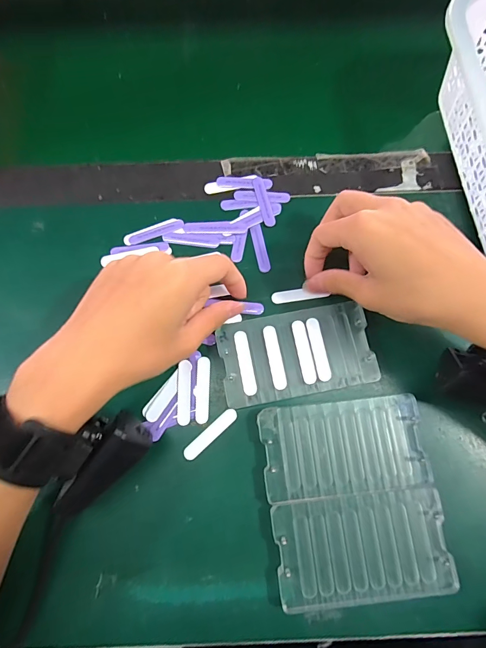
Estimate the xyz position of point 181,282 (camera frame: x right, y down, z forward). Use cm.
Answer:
(-3.8, -2.6, 22.3)

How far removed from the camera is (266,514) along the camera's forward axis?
268 mm

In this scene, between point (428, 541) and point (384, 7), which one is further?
point (384, 7)

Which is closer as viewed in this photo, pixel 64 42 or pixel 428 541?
pixel 428 541

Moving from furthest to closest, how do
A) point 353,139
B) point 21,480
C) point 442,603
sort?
1. point 353,139
2. point 442,603
3. point 21,480

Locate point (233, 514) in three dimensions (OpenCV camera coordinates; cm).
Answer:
(-0.7, 14.4, 27.0)

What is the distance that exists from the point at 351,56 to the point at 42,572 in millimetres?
532

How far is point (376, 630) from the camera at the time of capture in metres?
0.249

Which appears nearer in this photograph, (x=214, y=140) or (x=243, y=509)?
(x=243, y=509)

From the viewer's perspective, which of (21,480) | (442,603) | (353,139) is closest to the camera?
(21,480)

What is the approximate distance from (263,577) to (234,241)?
26.6cm

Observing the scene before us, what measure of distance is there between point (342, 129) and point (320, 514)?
0.355 metres

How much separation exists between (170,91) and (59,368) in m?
0.329

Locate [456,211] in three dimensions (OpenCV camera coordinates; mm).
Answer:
(196, -103, 327)

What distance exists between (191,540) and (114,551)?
5.7 cm

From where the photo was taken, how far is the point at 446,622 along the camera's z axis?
0.812 feet

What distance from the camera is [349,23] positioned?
0.374 m

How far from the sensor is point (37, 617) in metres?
0.254

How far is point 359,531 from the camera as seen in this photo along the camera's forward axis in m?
0.255

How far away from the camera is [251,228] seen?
323 mm

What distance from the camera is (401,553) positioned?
0.828ft

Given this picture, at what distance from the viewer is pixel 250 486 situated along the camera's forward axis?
273mm

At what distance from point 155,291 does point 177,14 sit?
1.164ft
